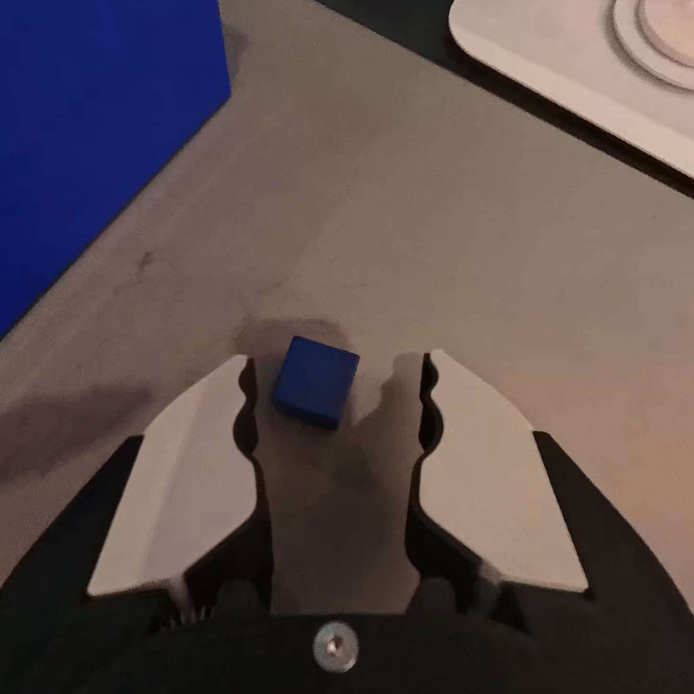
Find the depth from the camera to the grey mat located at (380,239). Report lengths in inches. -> approx. 7.2 in
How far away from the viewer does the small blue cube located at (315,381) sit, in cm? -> approx. 13.3 cm
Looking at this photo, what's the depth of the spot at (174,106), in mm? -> approx. 170 mm
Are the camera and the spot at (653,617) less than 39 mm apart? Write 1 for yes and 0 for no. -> 0
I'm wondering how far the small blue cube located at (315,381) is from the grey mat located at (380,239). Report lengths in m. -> approx. 0.082 m
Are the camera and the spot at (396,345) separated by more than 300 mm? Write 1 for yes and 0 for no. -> 0
